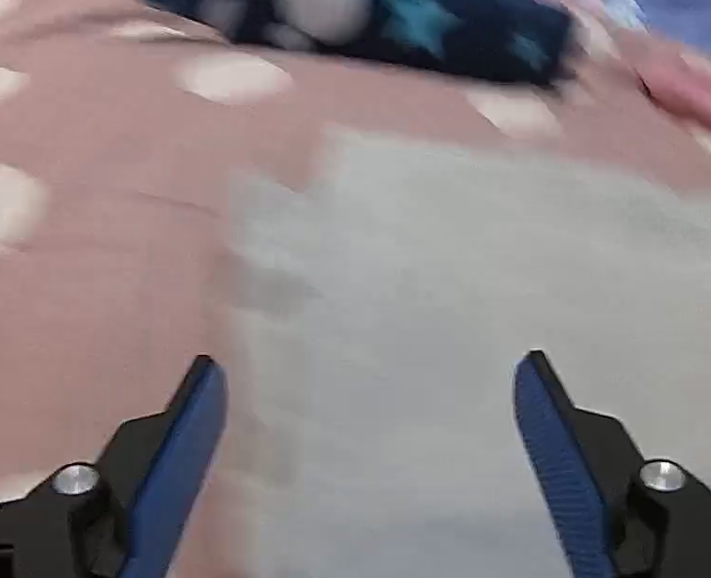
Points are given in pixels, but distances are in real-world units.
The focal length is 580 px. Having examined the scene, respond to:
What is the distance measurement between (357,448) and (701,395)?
15.6 cm

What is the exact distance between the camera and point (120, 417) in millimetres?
182

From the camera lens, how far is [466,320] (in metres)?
0.233

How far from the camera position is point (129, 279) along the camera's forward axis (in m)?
0.225

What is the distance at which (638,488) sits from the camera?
7.3 cm

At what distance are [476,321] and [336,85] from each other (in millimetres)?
208

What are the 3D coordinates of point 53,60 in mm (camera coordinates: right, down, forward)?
(-231, -165, 369)

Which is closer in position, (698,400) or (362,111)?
(698,400)

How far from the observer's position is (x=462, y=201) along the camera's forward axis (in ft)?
0.948

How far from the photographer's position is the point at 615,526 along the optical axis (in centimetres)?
7.0

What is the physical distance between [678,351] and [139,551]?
0.247 m

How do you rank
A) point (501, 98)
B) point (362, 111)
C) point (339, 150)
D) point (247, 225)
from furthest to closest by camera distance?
point (501, 98)
point (362, 111)
point (339, 150)
point (247, 225)

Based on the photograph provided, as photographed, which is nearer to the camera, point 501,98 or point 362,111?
point 362,111

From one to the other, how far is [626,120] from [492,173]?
186mm

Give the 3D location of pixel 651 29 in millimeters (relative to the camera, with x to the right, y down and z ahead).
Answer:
(578, -489, 931)

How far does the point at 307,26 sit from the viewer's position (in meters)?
0.427

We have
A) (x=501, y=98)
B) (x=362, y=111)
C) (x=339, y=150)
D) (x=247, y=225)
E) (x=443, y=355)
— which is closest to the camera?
(x=443, y=355)

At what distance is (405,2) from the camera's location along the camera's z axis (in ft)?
1.367

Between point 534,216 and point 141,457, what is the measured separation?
0.254 metres

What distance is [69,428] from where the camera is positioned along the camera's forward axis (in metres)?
0.176

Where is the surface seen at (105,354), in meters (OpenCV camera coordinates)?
(-0.092, 0.026, 0.198)

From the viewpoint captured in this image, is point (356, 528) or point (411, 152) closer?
point (356, 528)

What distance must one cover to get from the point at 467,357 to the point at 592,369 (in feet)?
0.184
